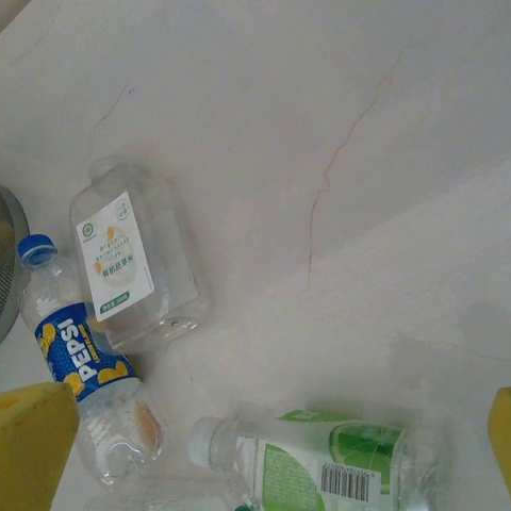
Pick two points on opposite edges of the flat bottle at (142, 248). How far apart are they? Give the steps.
Physical span ≈ 9.2 cm
Endpoints: (79, 266), (190, 236)
Apparent span = √((190 − 79)² + (266 − 236)²) = 115 px
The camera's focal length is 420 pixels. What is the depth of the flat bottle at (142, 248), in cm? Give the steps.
Distance = focal length × physical span / apparent span = 420 × 9.2 / 115 = 33.6 cm
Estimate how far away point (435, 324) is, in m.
0.263
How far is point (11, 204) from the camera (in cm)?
45.3
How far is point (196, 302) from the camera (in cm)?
32.0
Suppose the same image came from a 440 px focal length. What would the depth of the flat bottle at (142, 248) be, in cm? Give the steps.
Distance = focal length × physical span / apparent span = 440 × 9.2 / 115 = 35.2 cm
